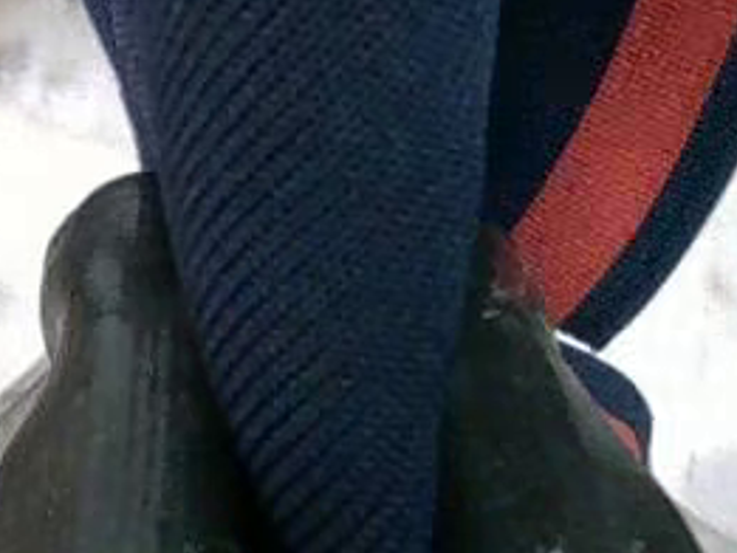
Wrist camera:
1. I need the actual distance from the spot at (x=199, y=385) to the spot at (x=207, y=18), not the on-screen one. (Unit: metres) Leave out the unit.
0.020
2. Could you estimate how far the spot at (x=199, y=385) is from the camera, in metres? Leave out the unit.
0.061
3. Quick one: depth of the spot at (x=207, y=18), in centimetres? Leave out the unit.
5.9
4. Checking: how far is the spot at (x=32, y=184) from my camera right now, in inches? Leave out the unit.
37.1
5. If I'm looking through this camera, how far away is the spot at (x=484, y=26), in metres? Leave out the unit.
0.062
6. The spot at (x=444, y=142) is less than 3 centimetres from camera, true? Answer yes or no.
No
